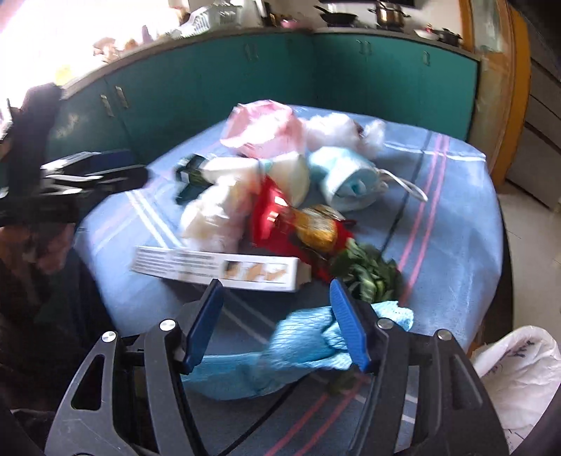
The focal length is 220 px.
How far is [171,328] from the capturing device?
6.7 centimetres

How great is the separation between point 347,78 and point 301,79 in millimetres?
366

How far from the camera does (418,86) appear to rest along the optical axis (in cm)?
103.7

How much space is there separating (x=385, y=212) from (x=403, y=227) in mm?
25

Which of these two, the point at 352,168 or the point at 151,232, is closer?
the point at 352,168

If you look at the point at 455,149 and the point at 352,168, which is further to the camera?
the point at 455,149

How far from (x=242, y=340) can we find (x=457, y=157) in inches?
13.54

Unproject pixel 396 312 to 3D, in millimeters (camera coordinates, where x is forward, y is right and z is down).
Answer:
(102, 67, 48)

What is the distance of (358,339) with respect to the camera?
0.069 meters

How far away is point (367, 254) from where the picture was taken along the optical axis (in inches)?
5.70

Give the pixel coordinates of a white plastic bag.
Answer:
(518, 378)

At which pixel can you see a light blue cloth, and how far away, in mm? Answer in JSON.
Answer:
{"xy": [305, 347], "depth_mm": 104}

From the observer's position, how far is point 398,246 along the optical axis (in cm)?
16.9

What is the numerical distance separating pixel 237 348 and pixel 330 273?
89 millimetres

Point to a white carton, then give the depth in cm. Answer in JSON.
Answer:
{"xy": [217, 267], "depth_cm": 13.4}

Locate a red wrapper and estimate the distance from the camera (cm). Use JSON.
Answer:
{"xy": [269, 216], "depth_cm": 15.3}

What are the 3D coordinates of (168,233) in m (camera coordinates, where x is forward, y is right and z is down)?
(0.223, -0.124, 0.006)

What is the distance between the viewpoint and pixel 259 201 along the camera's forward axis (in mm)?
172

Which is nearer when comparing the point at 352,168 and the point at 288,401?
the point at 288,401

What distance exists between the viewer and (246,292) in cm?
16.3

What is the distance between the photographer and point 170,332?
6.5cm
